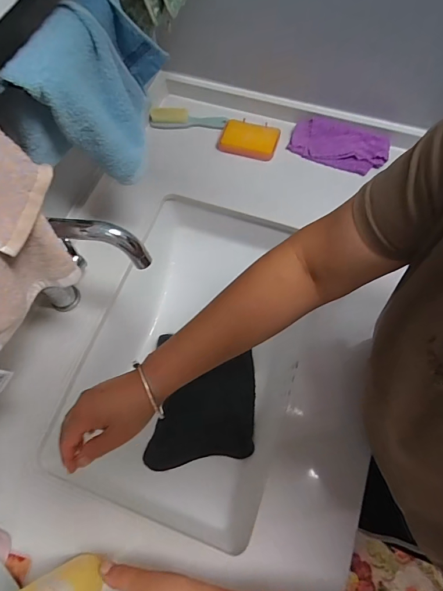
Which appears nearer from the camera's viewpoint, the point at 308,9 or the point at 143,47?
the point at 143,47

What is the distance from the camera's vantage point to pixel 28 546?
50.0 centimetres

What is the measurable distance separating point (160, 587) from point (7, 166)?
42.2 cm

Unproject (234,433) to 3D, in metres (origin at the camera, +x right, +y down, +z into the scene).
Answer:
(0.023, 0.247, 0.672)

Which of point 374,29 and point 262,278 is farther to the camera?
point 374,29

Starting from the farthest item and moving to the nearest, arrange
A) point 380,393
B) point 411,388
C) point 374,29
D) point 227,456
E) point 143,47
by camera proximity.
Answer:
1. point 374,29
2. point 227,456
3. point 143,47
4. point 380,393
5. point 411,388

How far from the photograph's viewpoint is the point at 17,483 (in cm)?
54.0

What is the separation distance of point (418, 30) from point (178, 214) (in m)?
0.625

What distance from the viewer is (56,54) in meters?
0.390

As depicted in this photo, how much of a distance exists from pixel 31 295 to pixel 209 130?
515 millimetres

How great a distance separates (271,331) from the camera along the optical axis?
1.403 ft

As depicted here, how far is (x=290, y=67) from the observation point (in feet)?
2.544

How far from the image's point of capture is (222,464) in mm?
638

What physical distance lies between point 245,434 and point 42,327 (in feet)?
1.296

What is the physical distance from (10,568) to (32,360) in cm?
27.8

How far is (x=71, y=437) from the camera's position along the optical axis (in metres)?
0.390

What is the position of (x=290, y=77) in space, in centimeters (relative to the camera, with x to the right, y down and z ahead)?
(14.5, -45.8, 79.2)

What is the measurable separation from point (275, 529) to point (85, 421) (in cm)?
29.8

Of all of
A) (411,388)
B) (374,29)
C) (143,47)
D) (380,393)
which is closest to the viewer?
(411,388)

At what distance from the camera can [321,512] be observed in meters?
0.497

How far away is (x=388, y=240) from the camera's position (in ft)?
1.080

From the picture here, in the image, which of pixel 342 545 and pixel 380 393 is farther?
pixel 342 545

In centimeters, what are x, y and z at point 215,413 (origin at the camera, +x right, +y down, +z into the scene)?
(-1.1, 21.7, 69.0)
